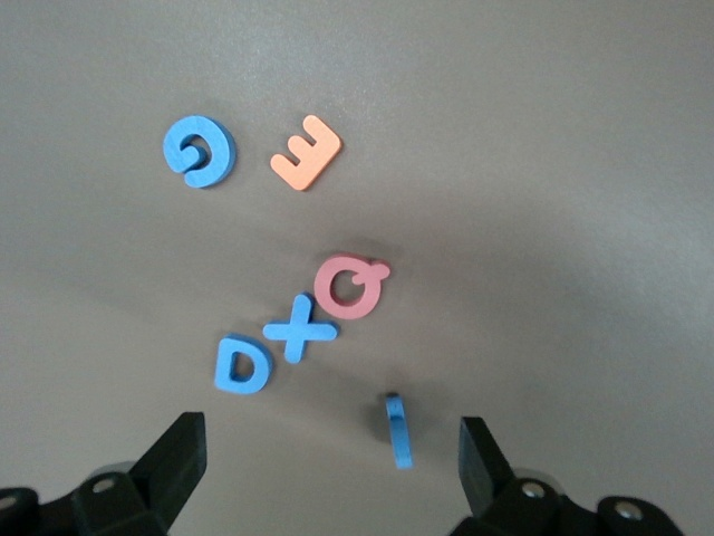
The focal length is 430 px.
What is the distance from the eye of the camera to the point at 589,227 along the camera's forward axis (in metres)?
0.205

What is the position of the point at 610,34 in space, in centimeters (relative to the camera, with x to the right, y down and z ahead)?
(10.7, -10.2, 18.4)

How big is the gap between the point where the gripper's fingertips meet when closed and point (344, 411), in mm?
77

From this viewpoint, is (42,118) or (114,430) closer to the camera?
(42,118)

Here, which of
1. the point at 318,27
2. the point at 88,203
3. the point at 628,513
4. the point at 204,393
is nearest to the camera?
the point at 628,513

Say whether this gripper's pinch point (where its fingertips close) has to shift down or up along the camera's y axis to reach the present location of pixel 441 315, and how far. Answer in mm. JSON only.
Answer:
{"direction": "up", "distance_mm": 40}

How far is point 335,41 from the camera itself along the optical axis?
0.633 feet

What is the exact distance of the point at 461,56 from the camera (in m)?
0.191

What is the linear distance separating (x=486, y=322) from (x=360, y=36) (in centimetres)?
14.8

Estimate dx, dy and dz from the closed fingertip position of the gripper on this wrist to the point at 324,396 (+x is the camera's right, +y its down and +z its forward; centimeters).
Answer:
(-1.0, 0.6, 7.4)

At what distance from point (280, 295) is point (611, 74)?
0.185 metres

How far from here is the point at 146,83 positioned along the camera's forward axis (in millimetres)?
204

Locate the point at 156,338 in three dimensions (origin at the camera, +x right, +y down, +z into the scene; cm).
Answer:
(-11.2, 3.6, 23.7)

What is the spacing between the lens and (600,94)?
19.0 cm

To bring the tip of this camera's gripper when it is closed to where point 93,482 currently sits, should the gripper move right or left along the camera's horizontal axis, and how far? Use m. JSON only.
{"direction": "left", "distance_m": 0.055}

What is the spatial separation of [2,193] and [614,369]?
1.080 feet

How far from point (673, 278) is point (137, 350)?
28.1 centimetres

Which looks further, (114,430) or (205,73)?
(114,430)

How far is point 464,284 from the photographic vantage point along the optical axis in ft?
0.709

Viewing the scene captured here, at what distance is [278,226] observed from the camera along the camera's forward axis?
8.52 inches

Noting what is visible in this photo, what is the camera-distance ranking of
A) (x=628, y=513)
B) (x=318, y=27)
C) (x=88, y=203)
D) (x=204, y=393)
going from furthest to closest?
(x=204, y=393) → (x=88, y=203) → (x=318, y=27) → (x=628, y=513)

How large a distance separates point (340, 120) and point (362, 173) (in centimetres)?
2.6

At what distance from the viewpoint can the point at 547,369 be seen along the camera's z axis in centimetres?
22.4

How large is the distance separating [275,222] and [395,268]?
0.211 feet

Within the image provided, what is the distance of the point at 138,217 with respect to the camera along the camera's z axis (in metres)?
0.221

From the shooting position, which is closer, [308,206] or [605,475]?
[308,206]

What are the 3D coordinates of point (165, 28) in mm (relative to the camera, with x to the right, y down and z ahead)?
(-90, -112, 197)
